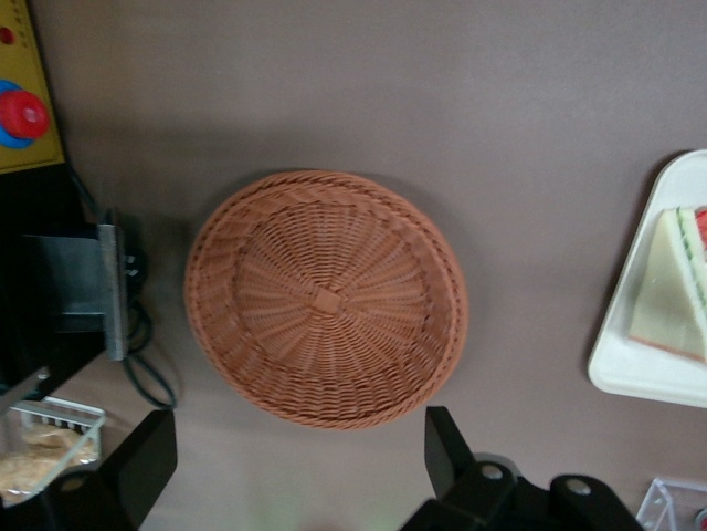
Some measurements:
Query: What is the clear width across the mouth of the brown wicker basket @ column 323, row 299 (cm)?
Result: 27.2 cm.
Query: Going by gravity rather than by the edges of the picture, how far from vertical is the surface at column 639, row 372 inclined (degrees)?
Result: 88 degrees.
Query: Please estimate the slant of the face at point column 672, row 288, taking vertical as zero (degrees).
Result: 16 degrees.
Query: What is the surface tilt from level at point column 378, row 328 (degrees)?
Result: 0 degrees.
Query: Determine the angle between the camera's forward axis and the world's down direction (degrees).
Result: 23 degrees.
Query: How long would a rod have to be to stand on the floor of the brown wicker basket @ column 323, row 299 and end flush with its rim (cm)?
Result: 4.5 cm.
